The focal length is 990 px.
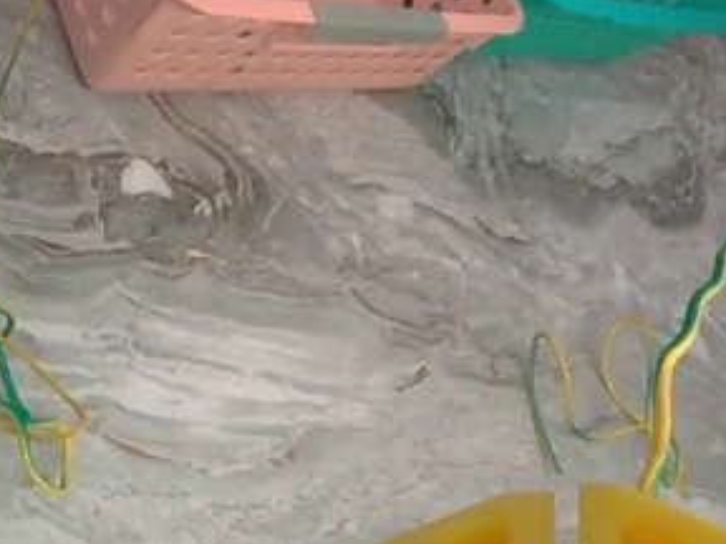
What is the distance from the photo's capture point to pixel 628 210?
0.636 m

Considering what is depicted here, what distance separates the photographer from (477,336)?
1.653 ft

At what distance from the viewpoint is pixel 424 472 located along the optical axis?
1.474ft

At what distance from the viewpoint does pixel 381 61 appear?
0.492 m

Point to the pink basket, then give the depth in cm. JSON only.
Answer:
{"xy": [233, 39], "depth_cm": 40.9}

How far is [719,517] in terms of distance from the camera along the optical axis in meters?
0.557

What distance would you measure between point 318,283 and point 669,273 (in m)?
0.280

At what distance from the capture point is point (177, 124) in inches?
17.67

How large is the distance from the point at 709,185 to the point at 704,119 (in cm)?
7.2

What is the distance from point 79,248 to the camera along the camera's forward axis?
399 millimetres

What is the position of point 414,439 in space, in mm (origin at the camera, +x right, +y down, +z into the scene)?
(24, 74, 454)

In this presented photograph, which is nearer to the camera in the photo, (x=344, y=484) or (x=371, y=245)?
(x=344, y=484)

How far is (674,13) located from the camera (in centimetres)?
55.7

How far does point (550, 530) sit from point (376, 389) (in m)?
0.373

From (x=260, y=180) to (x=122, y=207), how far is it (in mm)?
71

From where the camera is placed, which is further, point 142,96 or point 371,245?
point 371,245

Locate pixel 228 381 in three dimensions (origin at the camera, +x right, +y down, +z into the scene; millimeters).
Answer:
(-51, 42, 412)

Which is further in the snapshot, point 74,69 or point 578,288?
point 578,288
